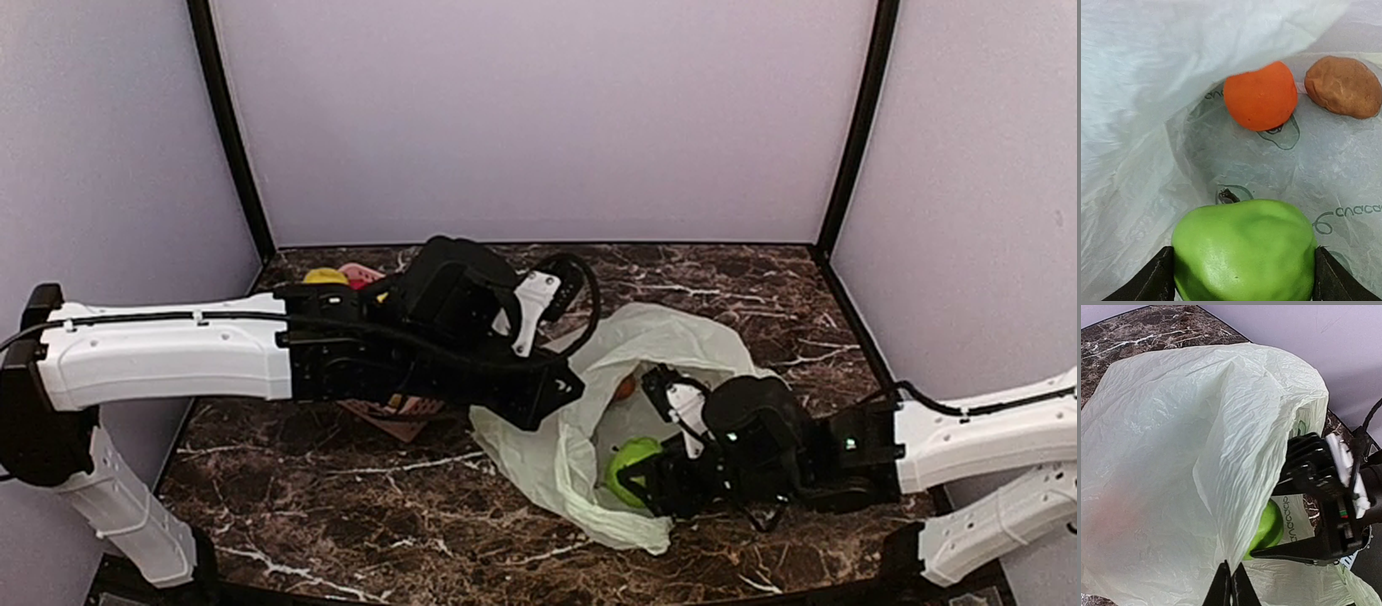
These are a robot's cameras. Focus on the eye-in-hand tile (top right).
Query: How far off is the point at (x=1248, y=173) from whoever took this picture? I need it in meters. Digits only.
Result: 0.22
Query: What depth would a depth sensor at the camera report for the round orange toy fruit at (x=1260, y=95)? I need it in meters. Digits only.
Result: 0.18
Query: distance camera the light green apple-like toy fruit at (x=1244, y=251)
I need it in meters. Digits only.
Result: 0.07
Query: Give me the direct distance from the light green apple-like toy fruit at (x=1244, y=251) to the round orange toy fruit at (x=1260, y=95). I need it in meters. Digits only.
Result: 0.14
